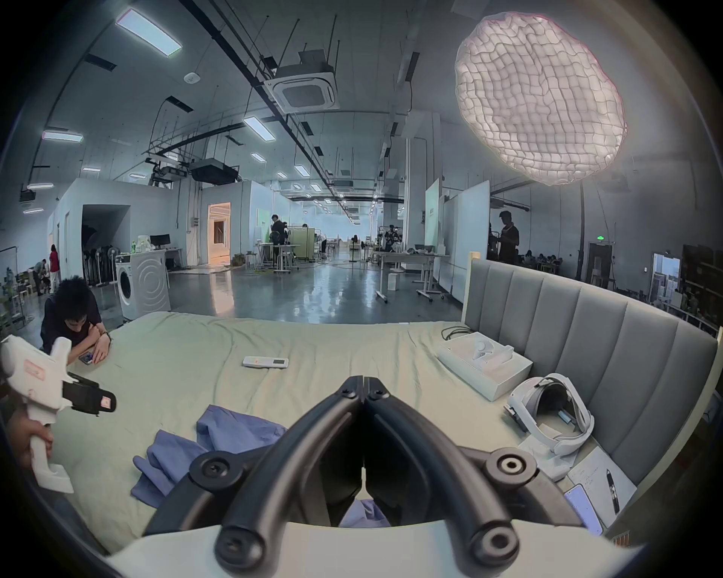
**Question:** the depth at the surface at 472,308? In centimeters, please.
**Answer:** 99.5

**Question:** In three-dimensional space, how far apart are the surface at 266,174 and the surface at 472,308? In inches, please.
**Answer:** 320.9

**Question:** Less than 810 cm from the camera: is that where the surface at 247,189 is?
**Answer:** Yes.

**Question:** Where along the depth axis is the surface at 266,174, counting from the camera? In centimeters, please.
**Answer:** 663.9

